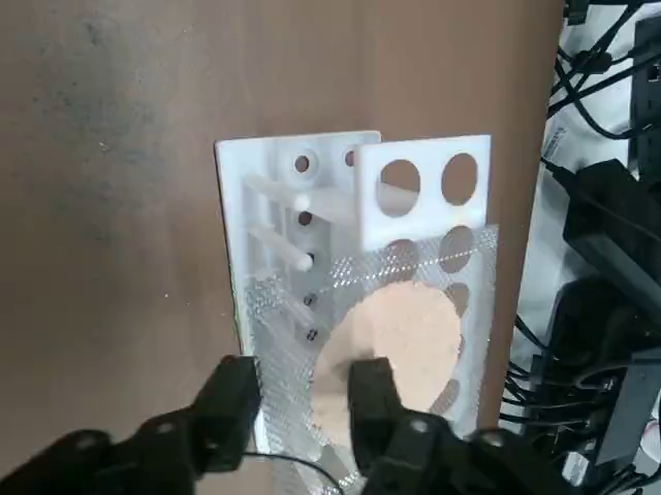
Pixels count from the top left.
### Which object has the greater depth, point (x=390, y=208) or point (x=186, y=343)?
Point (x=186, y=343)

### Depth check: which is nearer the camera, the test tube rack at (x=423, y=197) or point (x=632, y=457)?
The test tube rack at (x=423, y=197)

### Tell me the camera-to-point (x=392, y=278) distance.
About 16.8 centimetres

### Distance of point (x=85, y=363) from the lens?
About 21.5 centimetres

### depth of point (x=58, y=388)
About 21.2 centimetres

